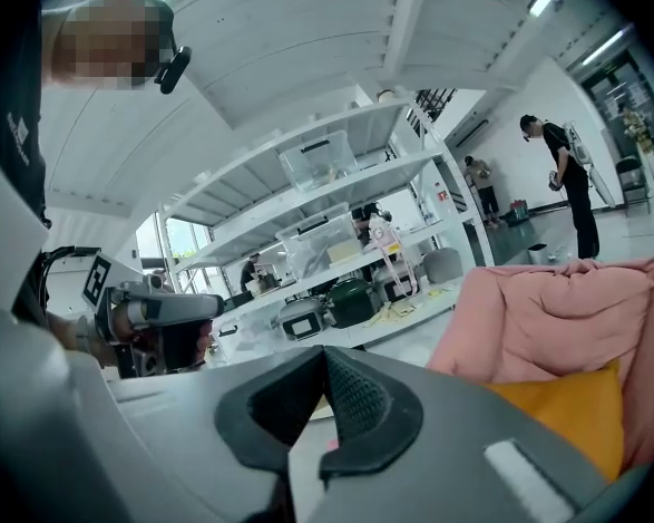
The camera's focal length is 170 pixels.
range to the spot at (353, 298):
100.8 cm.
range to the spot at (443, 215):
120.3 cm.
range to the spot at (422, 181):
117.9 cm.
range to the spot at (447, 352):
38.8 cm.
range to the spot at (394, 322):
84.9 cm.
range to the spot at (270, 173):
117.2 cm.
